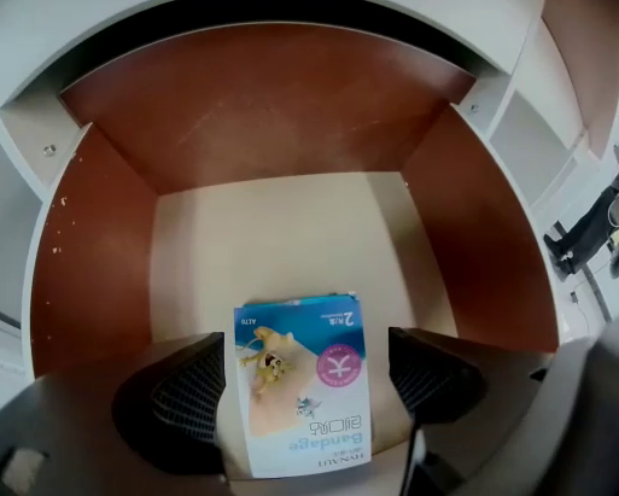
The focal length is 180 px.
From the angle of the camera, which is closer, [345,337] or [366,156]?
[345,337]

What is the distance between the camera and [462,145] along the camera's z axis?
113mm

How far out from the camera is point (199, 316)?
5.66 inches

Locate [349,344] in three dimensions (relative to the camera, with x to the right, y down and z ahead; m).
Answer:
(0.031, 0.075, 0.131)

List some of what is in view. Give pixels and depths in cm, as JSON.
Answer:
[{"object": "open drawer", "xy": [270, 130], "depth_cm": 12.9}]

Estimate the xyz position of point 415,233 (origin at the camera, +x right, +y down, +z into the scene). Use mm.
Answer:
(118, -16, 186)

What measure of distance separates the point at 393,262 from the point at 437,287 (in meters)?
0.058

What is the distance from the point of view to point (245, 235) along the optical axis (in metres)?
0.172

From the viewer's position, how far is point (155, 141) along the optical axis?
10.6 centimetres

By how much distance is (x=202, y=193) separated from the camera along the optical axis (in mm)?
181

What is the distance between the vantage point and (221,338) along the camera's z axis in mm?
75

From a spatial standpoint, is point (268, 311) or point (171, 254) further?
point (171, 254)

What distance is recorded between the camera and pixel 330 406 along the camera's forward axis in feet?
0.380

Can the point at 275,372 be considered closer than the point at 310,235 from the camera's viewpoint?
Yes

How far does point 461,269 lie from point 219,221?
24.2 cm

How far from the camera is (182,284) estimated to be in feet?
0.494

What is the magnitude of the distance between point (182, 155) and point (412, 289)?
0.824 ft

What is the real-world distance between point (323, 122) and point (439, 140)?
0.361 ft
